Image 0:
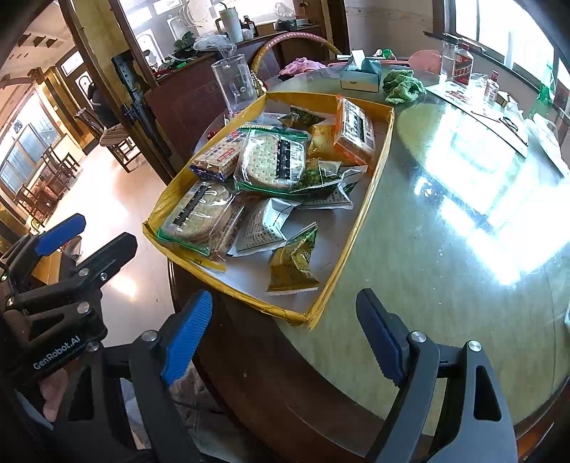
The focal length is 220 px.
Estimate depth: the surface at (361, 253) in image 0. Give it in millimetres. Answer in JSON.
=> {"answer_mm": 238}
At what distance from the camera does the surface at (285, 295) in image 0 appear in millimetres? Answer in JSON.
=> {"answer_mm": 191}
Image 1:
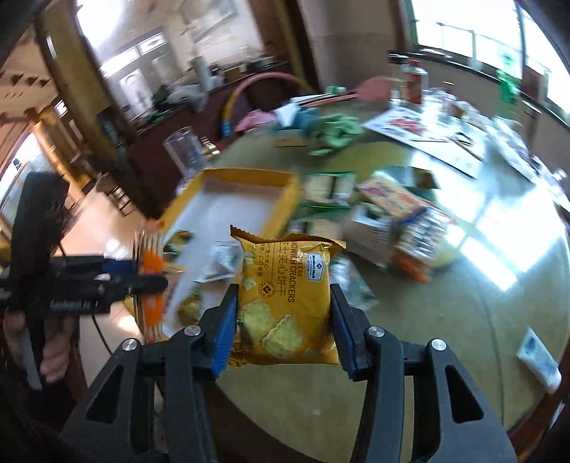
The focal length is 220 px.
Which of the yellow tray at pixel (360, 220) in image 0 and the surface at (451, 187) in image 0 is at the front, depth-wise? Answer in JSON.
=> {"answer": "yellow tray at pixel (360, 220) in image 0"}
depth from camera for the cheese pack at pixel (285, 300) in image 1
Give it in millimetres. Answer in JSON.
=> {"answer_mm": 100}
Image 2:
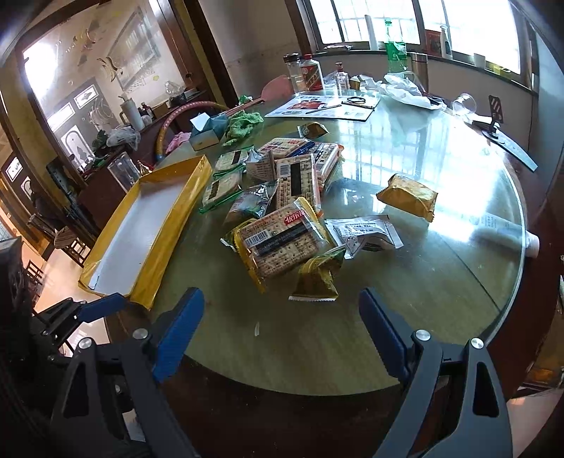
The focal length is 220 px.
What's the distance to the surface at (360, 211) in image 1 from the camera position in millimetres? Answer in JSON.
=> {"answer_mm": 270}
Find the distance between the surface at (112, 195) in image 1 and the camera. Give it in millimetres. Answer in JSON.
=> {"answer_mm": 1974}
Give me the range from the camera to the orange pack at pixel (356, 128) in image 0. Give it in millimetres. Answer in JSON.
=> {"answer_mm": 242}
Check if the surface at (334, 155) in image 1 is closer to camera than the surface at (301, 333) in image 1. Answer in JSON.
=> {"answer": false}
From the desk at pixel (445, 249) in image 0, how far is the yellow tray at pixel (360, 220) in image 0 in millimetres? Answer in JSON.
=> {"answer_mm": 146}
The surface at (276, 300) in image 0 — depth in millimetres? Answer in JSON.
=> {"answer_mm": 192}
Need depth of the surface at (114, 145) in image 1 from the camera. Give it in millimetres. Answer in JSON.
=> {"answer_mm": 936}
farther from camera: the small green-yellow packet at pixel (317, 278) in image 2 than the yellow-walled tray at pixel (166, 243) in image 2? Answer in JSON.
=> {"answer": false}
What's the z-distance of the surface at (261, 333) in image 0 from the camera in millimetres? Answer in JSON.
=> {"answer_mm": 216}
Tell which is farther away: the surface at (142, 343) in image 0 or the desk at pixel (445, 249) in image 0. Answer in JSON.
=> {"answer": "desk at pixel (445, 249) in image 0"}
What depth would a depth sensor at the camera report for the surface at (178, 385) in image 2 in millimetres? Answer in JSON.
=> {"answer_mm": 191}
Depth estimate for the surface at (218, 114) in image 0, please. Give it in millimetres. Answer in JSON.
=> {"answer_mm": 1118}
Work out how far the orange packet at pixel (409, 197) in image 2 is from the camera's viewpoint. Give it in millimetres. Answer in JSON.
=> {"answer_mm": 230}
